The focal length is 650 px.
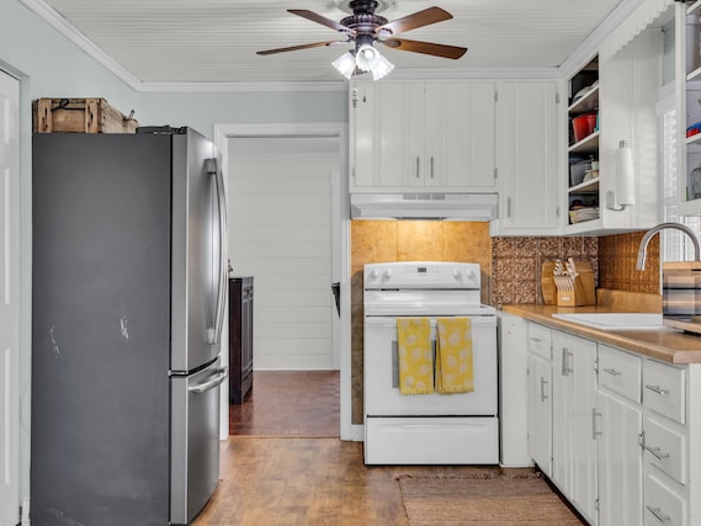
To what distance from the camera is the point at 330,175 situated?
7215 millimetres

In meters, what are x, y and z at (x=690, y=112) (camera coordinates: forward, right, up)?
(2.52, 1.31, 0.58)

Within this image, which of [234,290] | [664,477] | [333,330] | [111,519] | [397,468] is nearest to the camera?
[664,477]

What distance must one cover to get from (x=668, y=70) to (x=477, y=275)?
1602 millimetres

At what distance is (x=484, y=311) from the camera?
3.85m

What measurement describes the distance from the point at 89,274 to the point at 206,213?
594mm

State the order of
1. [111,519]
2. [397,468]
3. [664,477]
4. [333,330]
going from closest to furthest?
[664,477]
[111,519]
[397,468]
[333,330]

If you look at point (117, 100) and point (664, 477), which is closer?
point (664, 477)

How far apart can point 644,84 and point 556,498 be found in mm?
2201

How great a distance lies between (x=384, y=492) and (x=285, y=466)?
71 centimetres

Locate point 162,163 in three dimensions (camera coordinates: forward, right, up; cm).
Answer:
(292, -85, 45)

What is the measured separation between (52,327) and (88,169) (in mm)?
723

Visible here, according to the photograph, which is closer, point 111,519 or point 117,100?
point 111,519

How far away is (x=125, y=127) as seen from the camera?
3.59 metres

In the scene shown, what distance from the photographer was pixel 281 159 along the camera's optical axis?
286 inches

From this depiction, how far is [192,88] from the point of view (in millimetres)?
4526

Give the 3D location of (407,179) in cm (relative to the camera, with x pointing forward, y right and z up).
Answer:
(412, 36, 53)

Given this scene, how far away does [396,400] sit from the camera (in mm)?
3811

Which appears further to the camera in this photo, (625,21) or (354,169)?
(354,169)

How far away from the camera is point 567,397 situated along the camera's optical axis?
3024 millimetres

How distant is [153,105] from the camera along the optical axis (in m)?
4.53

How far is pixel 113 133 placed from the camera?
312 cm

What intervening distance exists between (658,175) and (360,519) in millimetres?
2314
